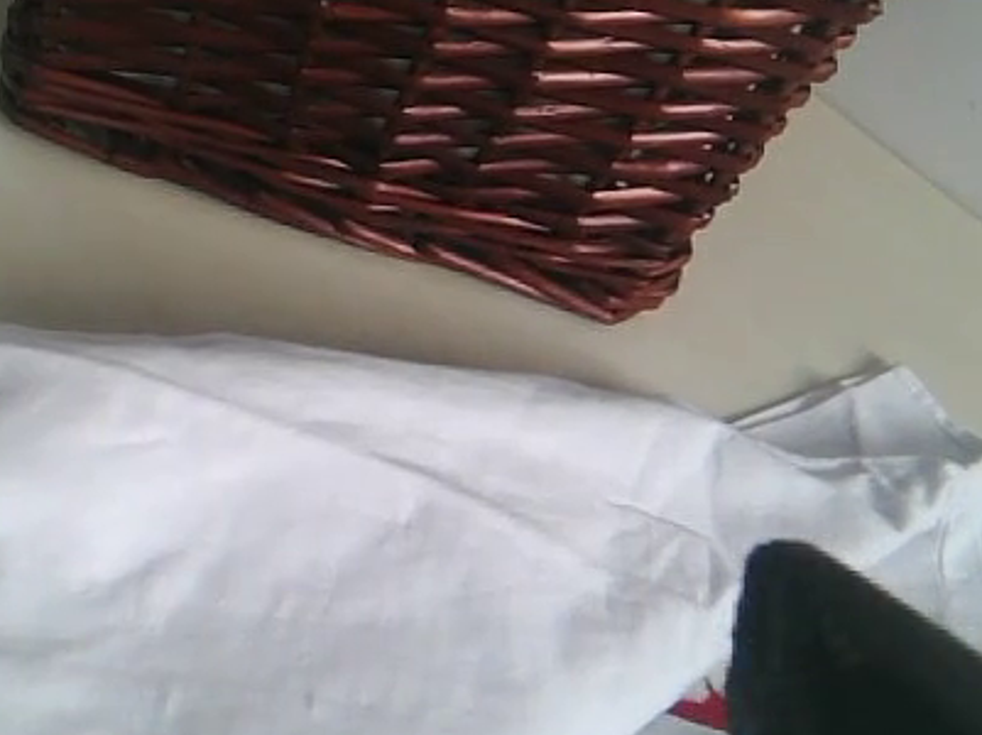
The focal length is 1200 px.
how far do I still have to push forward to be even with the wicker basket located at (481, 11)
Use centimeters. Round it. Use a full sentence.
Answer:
The along-axis distance from the fingertips to the wicker basket located at (481, 11) works out to 26cm.
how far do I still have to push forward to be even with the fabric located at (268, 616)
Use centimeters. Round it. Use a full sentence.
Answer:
The along-axis distance from the fingertips to the fabric located at (268, 616) works out to 16cm.
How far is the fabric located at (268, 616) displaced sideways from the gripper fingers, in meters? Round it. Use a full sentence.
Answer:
Measured sideways from the fingers, the position of the fabric located at (268, 616) is 0.01m left.
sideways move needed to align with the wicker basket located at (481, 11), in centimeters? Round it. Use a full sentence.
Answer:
The left-right offset of the wicker basket located at (481, 11) with respect to the end effector is 5cm right.
